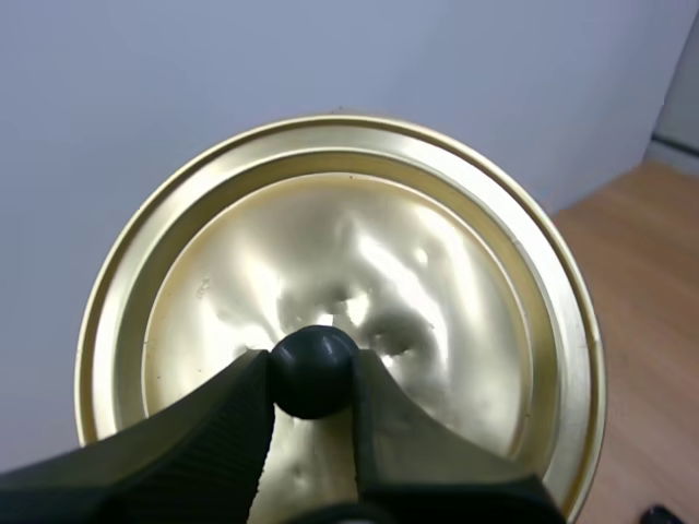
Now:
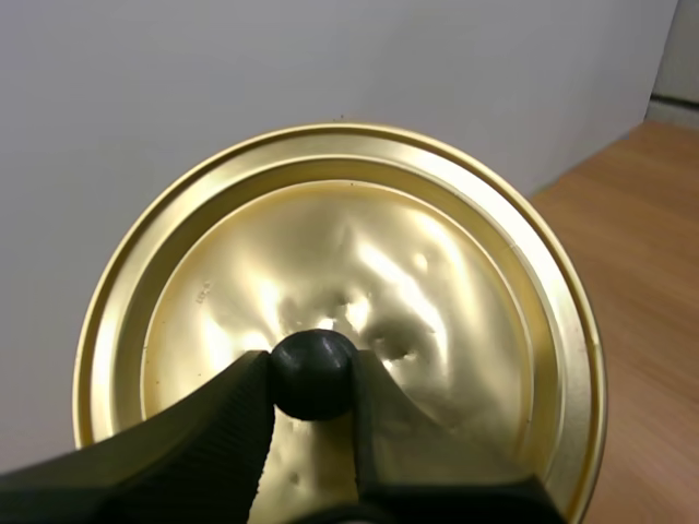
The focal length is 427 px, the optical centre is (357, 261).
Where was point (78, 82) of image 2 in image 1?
[58, 174]
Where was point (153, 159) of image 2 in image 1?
hidden
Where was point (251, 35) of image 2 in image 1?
[231, 120]
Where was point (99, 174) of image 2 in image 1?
[79, 250]
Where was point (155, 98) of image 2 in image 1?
[134, 182]
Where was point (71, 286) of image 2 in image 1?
[50, 347]
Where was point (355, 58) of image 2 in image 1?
hidden
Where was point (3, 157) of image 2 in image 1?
out of view
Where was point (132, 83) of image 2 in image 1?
[112, 171]
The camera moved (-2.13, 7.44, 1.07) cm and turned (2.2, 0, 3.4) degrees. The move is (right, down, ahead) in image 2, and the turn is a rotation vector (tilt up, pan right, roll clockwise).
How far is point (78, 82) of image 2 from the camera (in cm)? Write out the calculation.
Same point in image 1: (58, 174)
Lens distortion: small
Without the rotation = (58, 174) rotated by (-2.2, 0, -3.4) degrees = (56, 209)
Disparity in y = 209 - 82 = 127 px
Pixels from centre = 209 - 261 = -52 px
Depth = (focal length * move down - pixels from centre * move ahead) / disparity = (427 * 7.44 - (-52) * 1.07) / 127 = (3176.88 - (-55.64)) / 127 = 3232.52 / 127 = 25.5 cm
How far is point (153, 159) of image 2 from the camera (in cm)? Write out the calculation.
Same point in image 1: hidden, so can't triangulate
Depth by eye ≈ 29.9 cm
